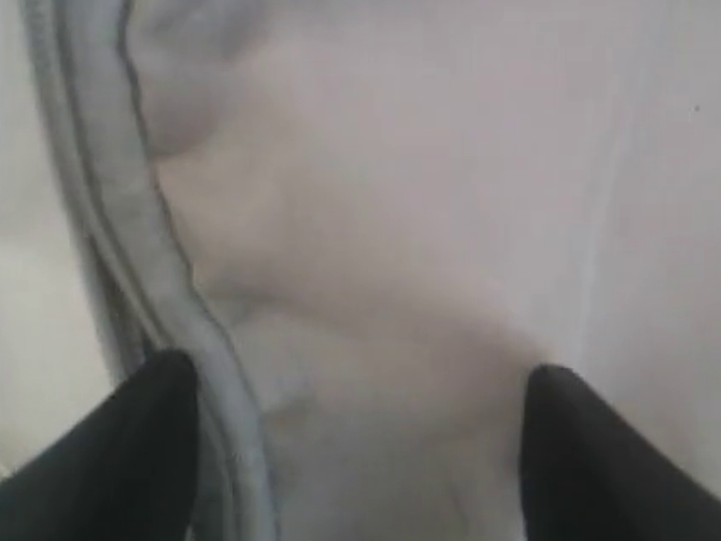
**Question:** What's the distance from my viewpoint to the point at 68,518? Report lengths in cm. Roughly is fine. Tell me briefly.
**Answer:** Roughly 8 cm from the viewpoint.

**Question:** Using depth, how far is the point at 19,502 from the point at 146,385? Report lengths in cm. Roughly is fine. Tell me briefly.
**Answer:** Close to 3 cm.

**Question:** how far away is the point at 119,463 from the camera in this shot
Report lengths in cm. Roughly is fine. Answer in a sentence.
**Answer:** Its depth is about 9 cm.

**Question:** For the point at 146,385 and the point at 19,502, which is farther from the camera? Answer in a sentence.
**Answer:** The point at 146,385 is farther.

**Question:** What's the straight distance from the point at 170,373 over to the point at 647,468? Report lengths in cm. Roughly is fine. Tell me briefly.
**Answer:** Straight line: 6 cm.

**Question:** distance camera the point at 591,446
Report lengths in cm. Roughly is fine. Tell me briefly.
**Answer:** Roughly 10 cm from the viewpoint.

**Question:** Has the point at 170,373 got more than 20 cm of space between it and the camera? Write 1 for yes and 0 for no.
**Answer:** 0

